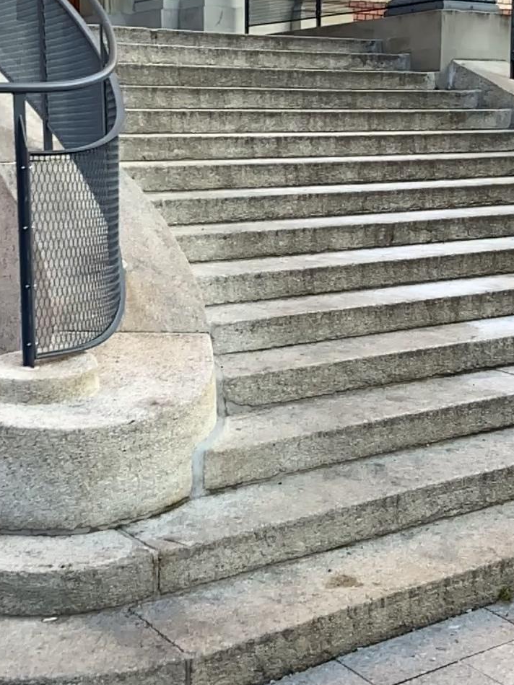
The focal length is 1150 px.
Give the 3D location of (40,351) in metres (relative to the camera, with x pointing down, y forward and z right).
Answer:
(0.03, 3.89, -0.74)

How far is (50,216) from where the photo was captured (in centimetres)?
372

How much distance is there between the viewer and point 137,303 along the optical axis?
4359mm

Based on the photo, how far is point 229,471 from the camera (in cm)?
385

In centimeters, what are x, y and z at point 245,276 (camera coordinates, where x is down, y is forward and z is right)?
(-29, 496, -5)

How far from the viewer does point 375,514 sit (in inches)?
151

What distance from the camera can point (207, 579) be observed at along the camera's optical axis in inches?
134

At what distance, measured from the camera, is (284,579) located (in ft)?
11.3

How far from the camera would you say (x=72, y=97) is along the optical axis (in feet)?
12.3

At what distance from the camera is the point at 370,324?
16.1 ft

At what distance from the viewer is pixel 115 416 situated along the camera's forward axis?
3.51 meters
